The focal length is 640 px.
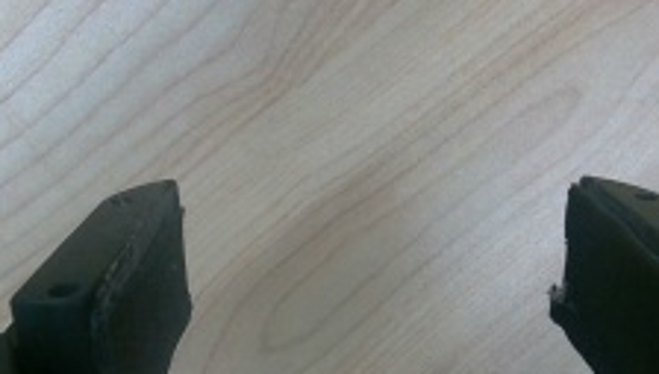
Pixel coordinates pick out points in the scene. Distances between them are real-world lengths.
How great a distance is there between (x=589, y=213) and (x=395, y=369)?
0.08 m

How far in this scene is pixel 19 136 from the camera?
6.44 inches

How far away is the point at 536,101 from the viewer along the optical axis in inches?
6.59

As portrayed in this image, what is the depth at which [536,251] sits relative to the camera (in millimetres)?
166

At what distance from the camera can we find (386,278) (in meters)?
0.17

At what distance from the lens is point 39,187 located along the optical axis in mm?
163

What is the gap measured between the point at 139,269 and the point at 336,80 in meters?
0.09

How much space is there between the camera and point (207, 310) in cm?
16.3

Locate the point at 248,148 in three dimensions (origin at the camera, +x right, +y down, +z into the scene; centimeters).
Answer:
(-2.1, -0.9, 16.5)

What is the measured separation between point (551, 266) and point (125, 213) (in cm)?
11.5

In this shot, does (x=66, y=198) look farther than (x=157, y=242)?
Yes

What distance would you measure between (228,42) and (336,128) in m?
0.04

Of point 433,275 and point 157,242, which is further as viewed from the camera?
point 433,275

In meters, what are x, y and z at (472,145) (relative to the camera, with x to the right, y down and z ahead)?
(0.037, -0.010, 0.167)

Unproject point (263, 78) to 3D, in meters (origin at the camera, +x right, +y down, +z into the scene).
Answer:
(-0.017, -0.027, 0.166)

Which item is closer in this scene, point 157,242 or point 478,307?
point 157,242

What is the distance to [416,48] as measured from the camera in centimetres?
16.7

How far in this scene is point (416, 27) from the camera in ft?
0.55

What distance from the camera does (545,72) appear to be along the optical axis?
0.550 feet

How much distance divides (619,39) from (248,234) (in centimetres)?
10.9

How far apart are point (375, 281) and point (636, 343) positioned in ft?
0.28
